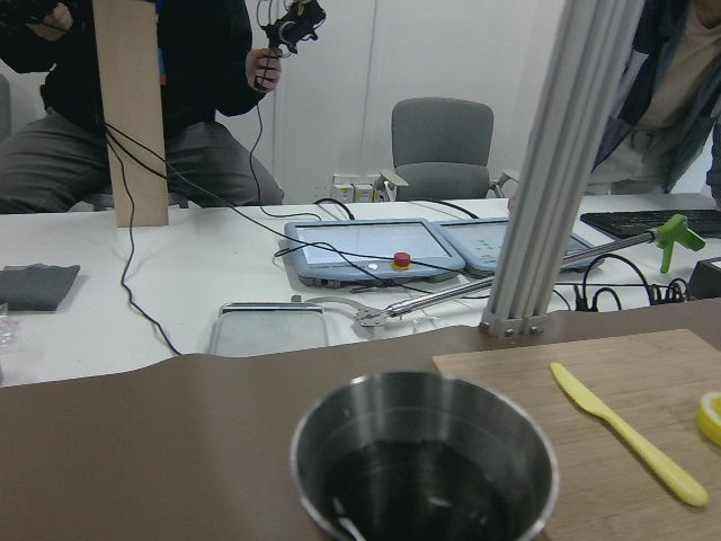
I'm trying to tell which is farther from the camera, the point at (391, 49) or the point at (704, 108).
point at (391, 49)

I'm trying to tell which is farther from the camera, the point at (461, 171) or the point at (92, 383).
point at (461, 171)

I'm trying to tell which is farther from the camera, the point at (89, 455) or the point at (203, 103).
point at (203, 103)

